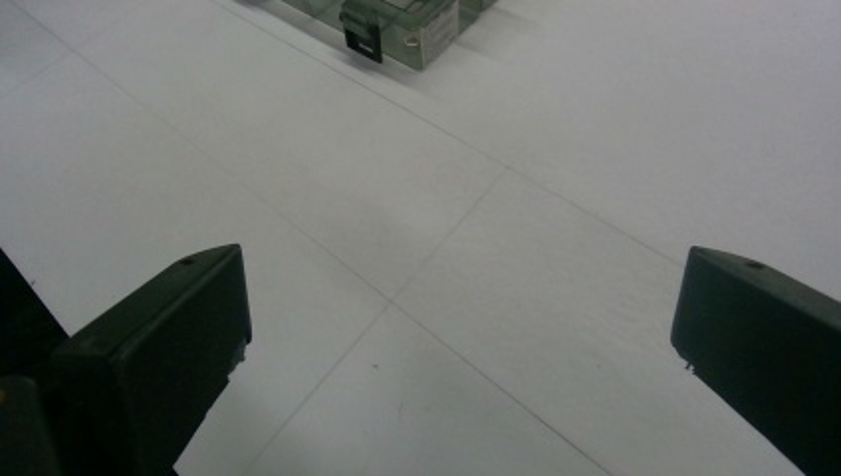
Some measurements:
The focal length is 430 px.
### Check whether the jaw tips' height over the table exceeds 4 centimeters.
Yep.

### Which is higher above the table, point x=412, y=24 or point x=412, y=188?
Point x=412, y=24.

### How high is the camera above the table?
Roughly 18.9 centimeters.

